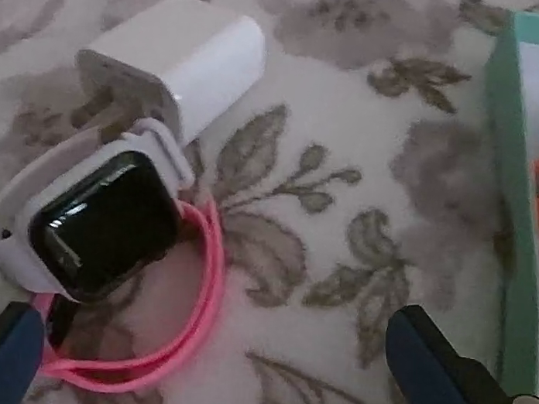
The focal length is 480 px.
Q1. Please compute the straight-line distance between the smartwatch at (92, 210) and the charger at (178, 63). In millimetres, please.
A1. 44

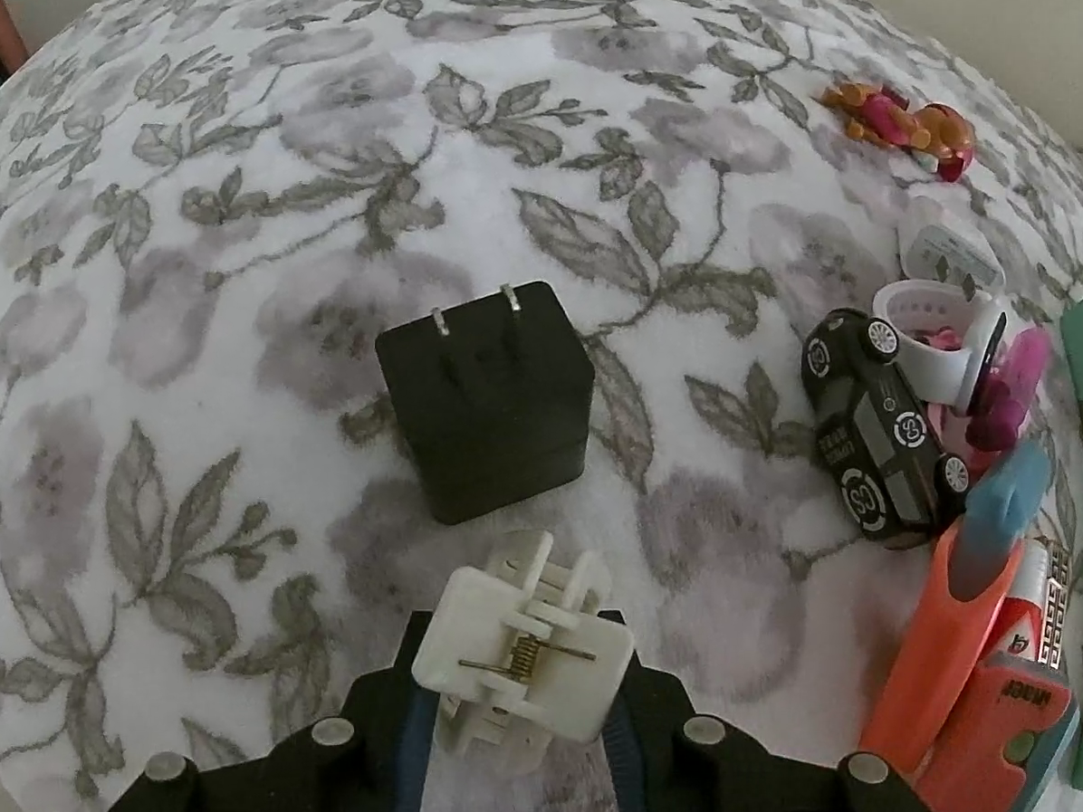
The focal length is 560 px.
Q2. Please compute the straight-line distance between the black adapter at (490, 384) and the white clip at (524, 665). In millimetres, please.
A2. 52

